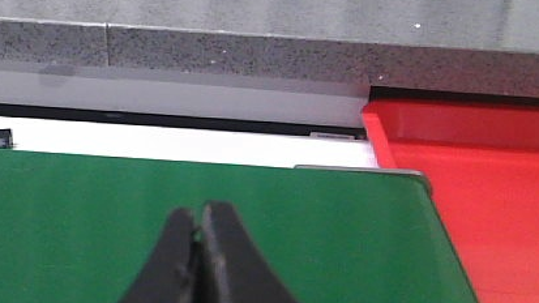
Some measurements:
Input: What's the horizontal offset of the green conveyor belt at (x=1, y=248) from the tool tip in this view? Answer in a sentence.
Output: Compared with the fingertips, the green conveyor belt at (x=1, y=248) sits off to the side by 97 mm left.
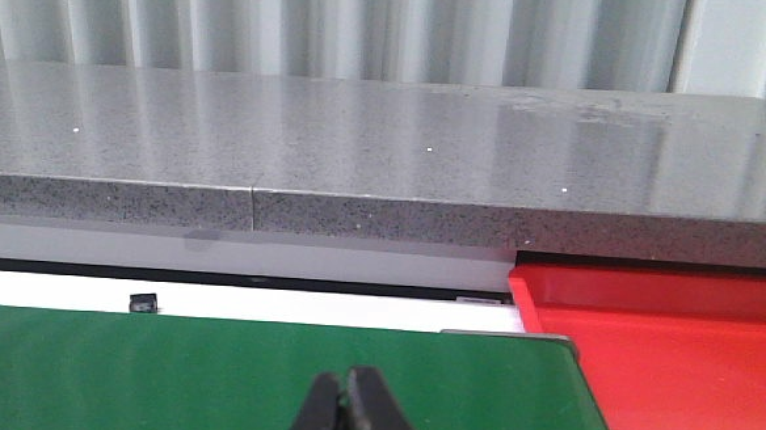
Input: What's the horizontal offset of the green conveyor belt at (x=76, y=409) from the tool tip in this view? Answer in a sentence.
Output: Compared with the fingertips, the green conveyor belt at (x=76, y=409) sits off to the side by 131 mm left.
